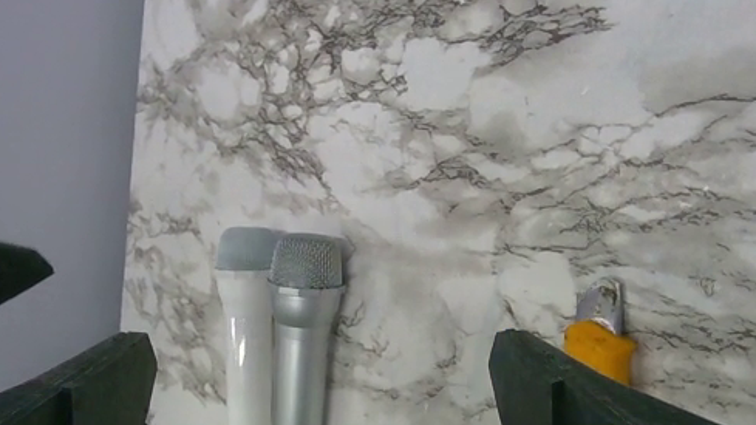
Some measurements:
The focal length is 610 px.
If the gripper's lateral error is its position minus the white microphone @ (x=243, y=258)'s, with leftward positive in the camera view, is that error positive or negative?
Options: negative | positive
negative
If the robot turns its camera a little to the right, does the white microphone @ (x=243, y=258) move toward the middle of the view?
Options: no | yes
no
